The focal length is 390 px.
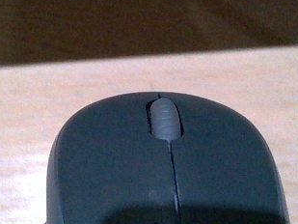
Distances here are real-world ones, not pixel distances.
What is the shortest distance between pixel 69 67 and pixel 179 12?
0.06m

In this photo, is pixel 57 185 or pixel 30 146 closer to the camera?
pixel 57 185

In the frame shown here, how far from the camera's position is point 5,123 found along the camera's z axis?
5.37 inches

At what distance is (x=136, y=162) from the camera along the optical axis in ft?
0.28

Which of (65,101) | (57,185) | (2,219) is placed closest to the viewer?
(57,185)

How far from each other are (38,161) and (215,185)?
6.9 cm

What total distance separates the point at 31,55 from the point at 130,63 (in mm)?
40

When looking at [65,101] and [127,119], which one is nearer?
[127,119]

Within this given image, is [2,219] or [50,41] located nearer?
[2,219]

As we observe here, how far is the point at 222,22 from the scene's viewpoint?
17.3 centimetres

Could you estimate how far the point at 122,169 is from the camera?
0.272ft

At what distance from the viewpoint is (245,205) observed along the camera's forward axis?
82 millimetres

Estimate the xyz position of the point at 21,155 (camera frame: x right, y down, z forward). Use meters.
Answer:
(-0.044, 0.015, 0.129)

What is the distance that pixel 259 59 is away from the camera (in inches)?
6.38

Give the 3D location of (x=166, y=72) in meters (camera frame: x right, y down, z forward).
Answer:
(0.007, -0.015, 0.155)

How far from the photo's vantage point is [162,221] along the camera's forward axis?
0.247 ft

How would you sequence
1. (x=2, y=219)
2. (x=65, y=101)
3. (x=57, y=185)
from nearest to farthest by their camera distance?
(x=57, y=185) < (x=2, y=219) < (x=65, y=101)

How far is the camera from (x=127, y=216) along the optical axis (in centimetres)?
7.6

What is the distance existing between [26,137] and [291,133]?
0.313 feet

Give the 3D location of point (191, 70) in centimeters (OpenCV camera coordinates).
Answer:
(1.7, -1.7, 15.7)

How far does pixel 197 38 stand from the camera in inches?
6.57

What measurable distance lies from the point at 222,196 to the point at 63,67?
94 millimetres

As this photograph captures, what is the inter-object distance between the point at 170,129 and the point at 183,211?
0.069ft
